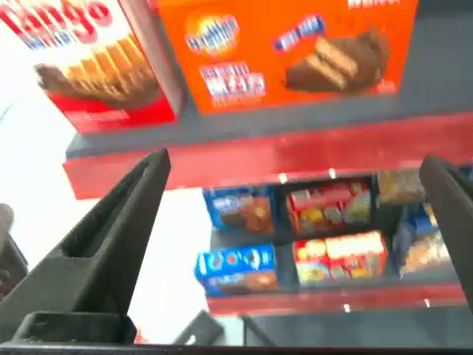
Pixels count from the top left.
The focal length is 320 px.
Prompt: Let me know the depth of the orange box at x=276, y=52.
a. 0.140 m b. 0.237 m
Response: b

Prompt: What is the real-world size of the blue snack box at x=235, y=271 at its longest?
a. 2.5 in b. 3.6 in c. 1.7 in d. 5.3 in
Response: d

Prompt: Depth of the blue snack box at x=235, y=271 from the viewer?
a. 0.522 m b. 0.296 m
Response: a

